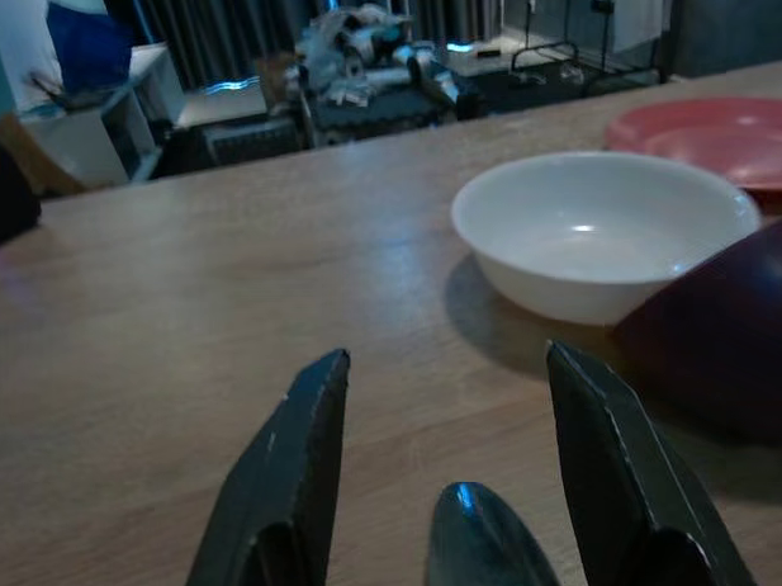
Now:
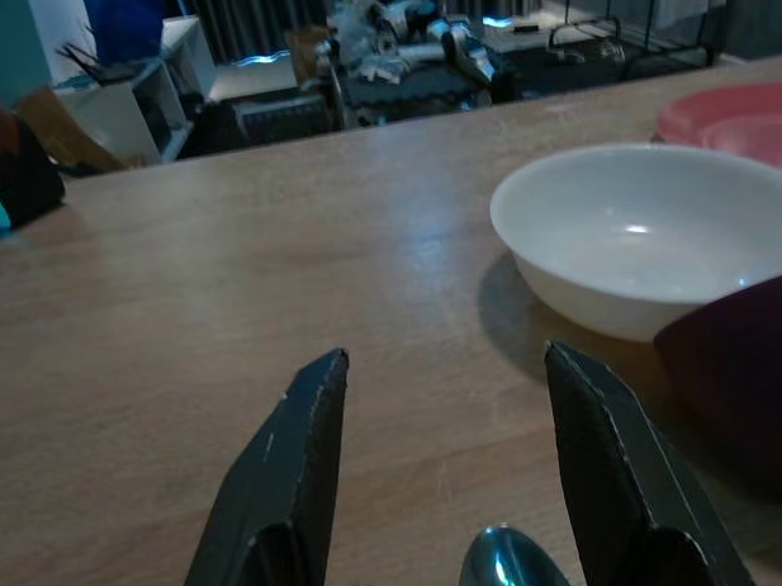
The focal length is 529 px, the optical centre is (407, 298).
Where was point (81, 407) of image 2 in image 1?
[69, 409]
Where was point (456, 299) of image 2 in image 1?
[424, 296]
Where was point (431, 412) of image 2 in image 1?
[403, 395]
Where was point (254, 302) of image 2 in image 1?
[233, 307]
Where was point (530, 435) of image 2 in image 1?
[494, 410]
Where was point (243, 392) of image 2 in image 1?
[226, 387]
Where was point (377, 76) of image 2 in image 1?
[345, 100]
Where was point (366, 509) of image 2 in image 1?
[345, 481]
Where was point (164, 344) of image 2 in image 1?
[147, 348]
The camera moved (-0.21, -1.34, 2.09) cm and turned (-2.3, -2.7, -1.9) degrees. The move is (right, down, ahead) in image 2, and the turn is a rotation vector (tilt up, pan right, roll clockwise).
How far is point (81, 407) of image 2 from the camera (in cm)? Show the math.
In image 1: (69, 409)
Lens distortion: small
Without the rotation = (69, 409) rotated by (2.3, 2.7, 1.9) degrees = (102, 374)
Disparity in y = 374 − 407 = -33 px
Pixels from centre = 374 − 298 = 76 px
Depth = (focal length × move down − pixels from centre × move ahead) / disparity = (529 × (-1.34) − 76 × 2.09) / (-33) = (-708.86 − 158.84) / (-33) = -867.7 / (-33) = 26.3 cm
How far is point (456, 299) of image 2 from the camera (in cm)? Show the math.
In image 1: (424, 296)
Lens distortion: small
Without the rotation = (424, 296) rotated by (2.3, 2.7, 1.9) degrees = (449, 276)
Disparity in y = 276 − 299 = -23 px
Pixels from centre = 276 − 298 = -22 px
Depth = (focal length × move down − pixels from centre × move ahead) / disparity = (529 × (-1.34) − (-22) × 2.09) / (-23) = (-708.86 − (-45.98)) / (-23) = -662.88 / (-23) = 28.8 cm
